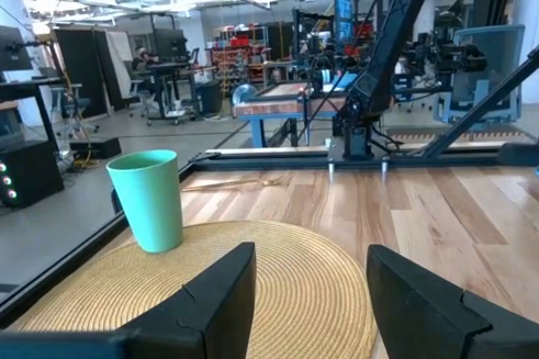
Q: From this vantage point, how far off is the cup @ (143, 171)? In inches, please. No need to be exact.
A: It's about 16 in away.
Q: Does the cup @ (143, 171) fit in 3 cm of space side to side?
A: No.
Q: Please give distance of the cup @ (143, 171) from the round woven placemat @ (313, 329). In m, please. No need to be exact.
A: Straight line: 0.26 m.
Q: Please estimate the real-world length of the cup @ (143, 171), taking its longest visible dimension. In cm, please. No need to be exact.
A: Looks like 14 cm.
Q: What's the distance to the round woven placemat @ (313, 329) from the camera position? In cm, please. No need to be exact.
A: Maybe 32 cm.
